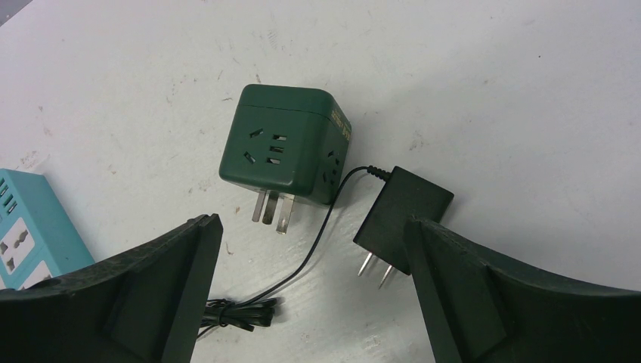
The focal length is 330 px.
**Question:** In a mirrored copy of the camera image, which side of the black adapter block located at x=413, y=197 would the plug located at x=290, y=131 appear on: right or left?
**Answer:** Right

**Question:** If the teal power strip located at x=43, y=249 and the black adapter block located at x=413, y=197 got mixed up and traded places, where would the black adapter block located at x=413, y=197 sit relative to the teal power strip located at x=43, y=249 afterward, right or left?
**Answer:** Left

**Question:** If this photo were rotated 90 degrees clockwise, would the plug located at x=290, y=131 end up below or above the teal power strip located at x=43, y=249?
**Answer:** Below

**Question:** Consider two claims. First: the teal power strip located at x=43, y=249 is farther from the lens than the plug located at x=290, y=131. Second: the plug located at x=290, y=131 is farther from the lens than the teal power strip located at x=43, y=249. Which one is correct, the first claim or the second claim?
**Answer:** The first claim

